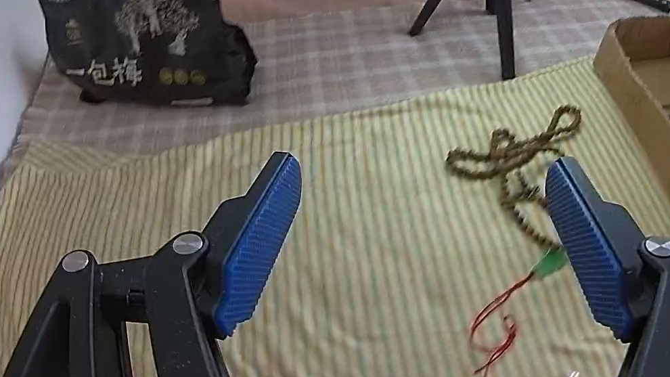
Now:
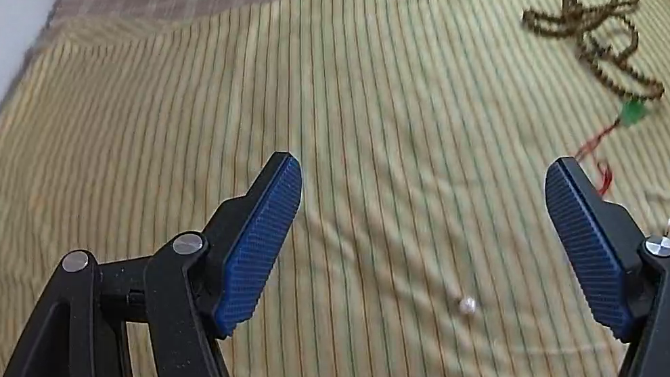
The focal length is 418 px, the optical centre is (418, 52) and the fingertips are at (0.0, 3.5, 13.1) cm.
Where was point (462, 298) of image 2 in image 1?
out of view
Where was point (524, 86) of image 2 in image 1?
[438, 239]
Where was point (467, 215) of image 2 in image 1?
[369, 368]
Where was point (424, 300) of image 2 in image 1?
out of view
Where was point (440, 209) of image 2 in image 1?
[345, 361]
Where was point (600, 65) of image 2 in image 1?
[523, 211]
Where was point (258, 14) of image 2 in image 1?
[193, 155]
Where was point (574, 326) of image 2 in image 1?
out of view
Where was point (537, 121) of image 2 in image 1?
[447, 276]
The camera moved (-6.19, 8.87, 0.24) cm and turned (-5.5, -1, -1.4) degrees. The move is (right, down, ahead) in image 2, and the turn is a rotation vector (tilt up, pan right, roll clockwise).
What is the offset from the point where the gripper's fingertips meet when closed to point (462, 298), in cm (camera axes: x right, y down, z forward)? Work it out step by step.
Same point in image 1: out of view, so can't triangulate
Depth ≈ 19.7 cm
Right of the camera ≈ 2.4 cm
Down from the camera ≈ 13.3 cm
Offset = (right, down, depth) - fingertips = (2.4, 13.3, 19.7) - (0.0, 3.5, 13.1) = (2.4, 9.8, 6.6) cm
Between the fingers? no
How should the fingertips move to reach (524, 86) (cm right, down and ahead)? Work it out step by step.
Same point in image 1: (438, 239)
Lens distortion: too large to triangulate
Depth ≈ 30.5 cm
Right of the camera ≈ 7.9 cm
Down from the camera ≈ 2.6 cm
Offset = (right, down, depth) - fingertips = (7.9, 2.6, 30.5) - (0.0, 3.5, 13.1) = (7.9, -0.9, 17.4) cm
Between the fingers? no
